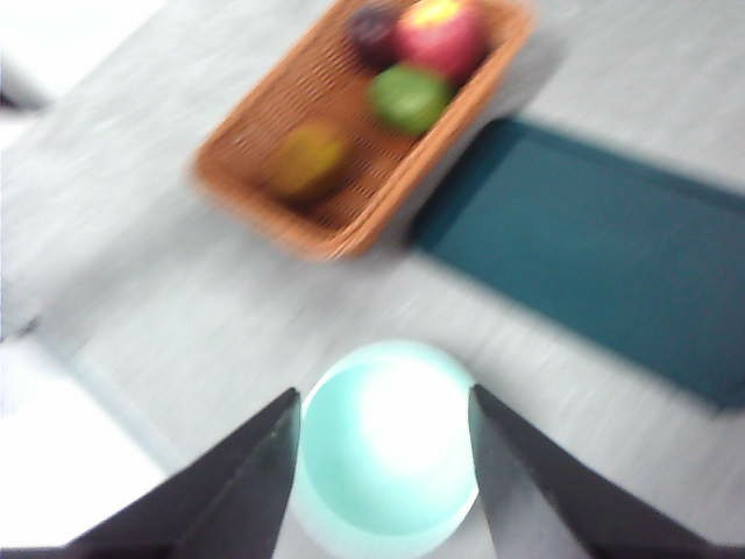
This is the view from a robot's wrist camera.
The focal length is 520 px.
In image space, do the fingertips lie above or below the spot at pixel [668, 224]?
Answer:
below
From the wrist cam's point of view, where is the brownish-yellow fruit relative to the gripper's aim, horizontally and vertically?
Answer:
left by 6.3 cm, then up by 0.2 cm
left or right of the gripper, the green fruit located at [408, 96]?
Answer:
right
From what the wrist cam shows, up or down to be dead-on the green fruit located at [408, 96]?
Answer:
up
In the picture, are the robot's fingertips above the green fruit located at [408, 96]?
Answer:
no
